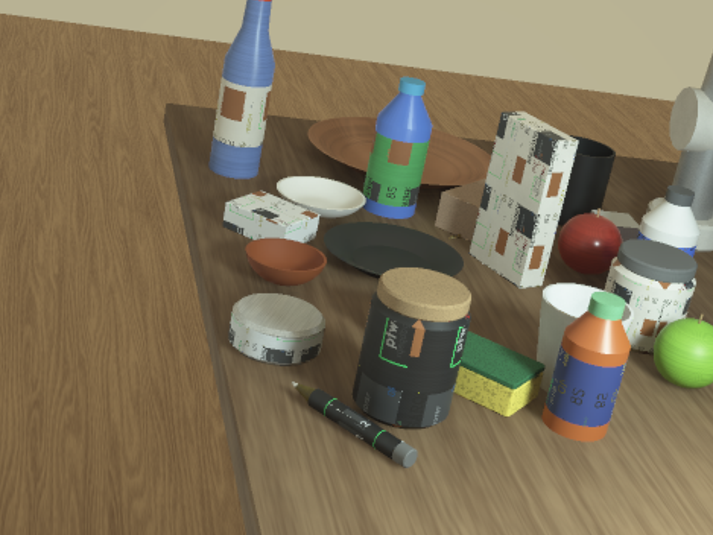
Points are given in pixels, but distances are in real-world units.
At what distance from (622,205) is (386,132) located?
0.41 meters

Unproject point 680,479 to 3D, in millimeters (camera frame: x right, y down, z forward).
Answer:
(275, 180, 1148)

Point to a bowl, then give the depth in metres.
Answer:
[285, 260], 1.408 metres

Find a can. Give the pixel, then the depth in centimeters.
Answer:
[277,329], 119.6 centimeters

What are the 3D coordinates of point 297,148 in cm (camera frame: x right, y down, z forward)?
(-7.8, -15.7, 178.1)

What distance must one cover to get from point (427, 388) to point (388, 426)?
0.165ft

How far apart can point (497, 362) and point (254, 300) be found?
22.8 centimetres

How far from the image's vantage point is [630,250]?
1368mm

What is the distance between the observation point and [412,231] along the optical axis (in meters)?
1.53

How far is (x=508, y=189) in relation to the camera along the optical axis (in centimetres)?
147.6

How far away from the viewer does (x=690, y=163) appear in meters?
1.68

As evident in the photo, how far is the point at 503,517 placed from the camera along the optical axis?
3.426 ft

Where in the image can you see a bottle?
(245,90)

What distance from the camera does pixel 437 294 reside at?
44.14 inches

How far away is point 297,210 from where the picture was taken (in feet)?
4.88

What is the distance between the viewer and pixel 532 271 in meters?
1.47

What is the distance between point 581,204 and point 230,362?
0.64m
